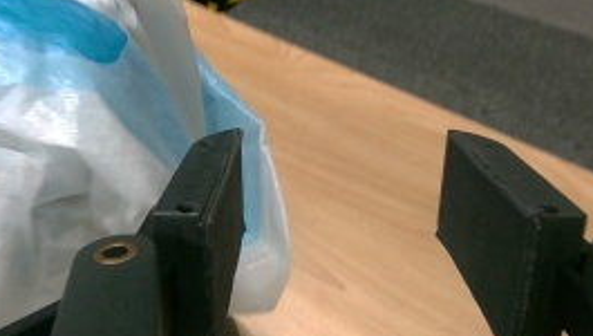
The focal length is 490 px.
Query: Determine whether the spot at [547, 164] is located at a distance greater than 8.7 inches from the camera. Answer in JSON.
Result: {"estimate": true}
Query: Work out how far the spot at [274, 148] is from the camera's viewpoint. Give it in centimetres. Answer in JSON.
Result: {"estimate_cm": 43.3}
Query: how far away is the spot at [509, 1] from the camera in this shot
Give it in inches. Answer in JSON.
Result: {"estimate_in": 55.1}
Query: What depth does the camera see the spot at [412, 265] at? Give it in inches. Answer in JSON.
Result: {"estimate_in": 14.0}
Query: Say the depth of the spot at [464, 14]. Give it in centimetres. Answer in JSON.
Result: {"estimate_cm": 138.9}
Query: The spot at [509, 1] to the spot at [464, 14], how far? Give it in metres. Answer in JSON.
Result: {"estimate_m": 0.146}
